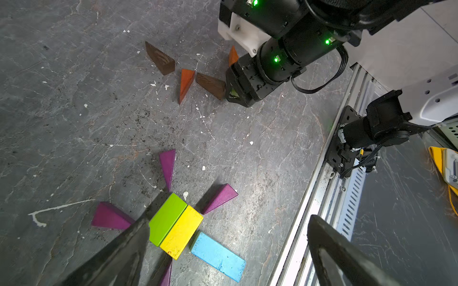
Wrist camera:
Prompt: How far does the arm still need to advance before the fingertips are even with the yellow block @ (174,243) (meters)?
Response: Roughly 0.070 meters.

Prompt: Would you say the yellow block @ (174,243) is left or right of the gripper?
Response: Easy: left.

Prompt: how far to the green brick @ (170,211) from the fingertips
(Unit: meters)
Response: roughly 0.163 meters

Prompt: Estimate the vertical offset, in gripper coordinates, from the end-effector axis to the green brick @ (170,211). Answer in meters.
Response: Move 0.103 meters down.

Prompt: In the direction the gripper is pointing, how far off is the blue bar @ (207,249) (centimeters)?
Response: About 8.0 centimeters along the axis.

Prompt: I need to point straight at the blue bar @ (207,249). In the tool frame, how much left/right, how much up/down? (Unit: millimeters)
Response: It's 31 millimeters to the left and 161 millimeters down in the gripper's frame.

